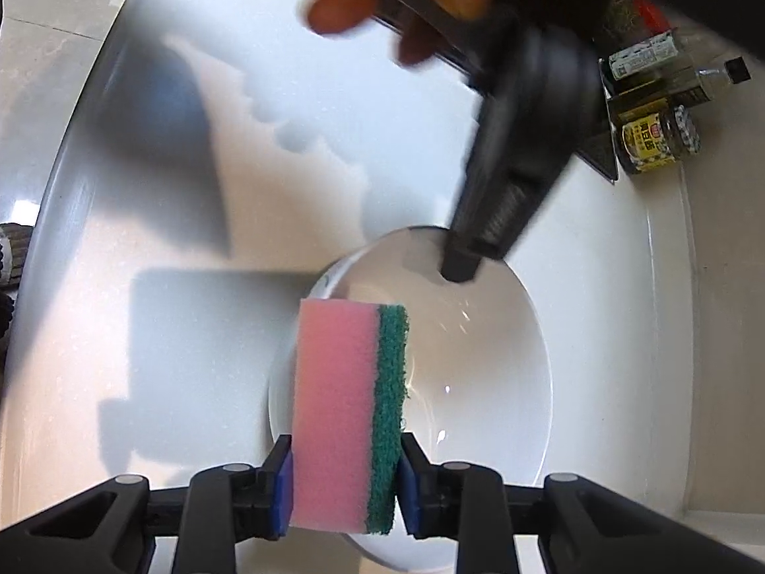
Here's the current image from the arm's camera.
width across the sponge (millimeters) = 28
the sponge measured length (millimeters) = 60
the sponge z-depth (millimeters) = 123
